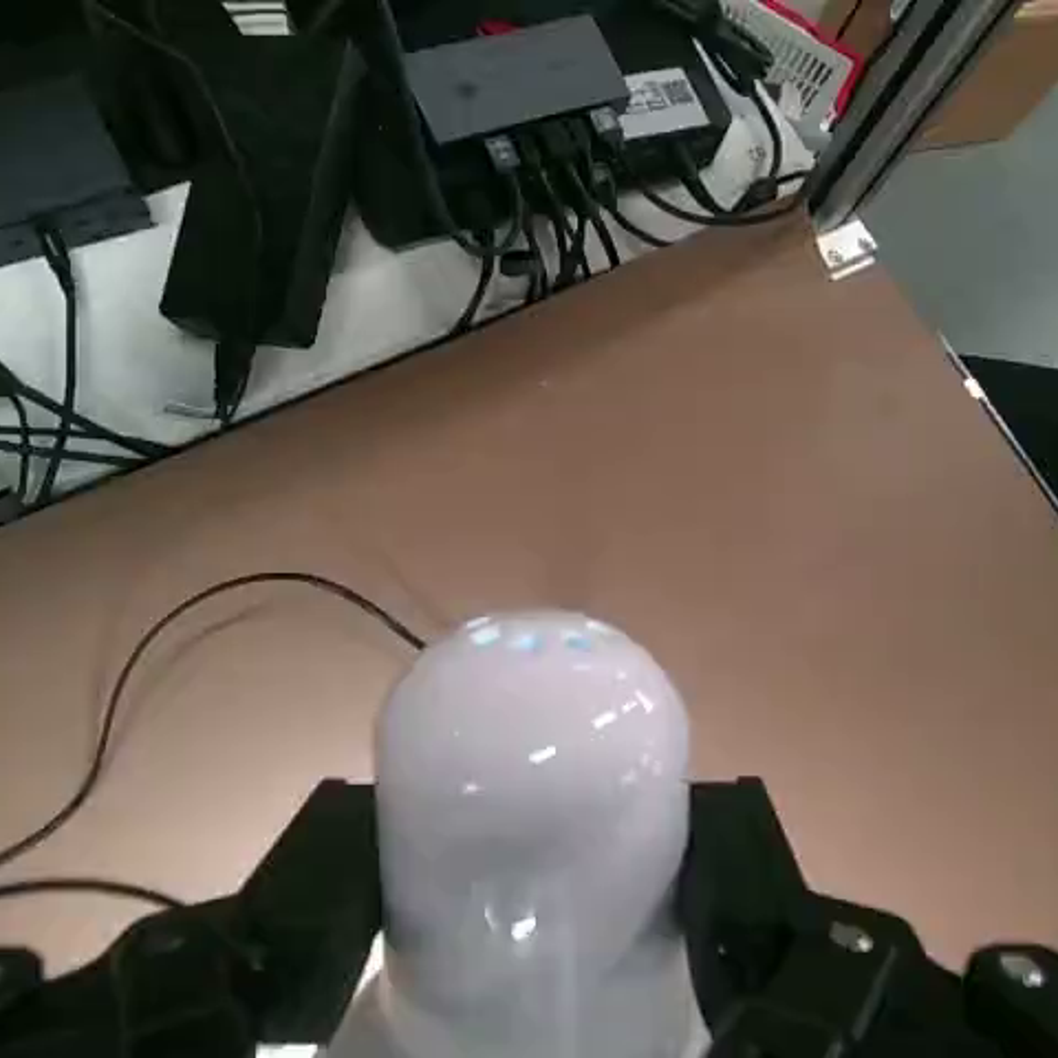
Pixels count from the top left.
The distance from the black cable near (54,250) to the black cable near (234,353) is 12.7 centimeters.
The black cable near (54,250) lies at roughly 50.2 centimeters from the camera.
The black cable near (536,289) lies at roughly 57.8 centimeters from the camera.
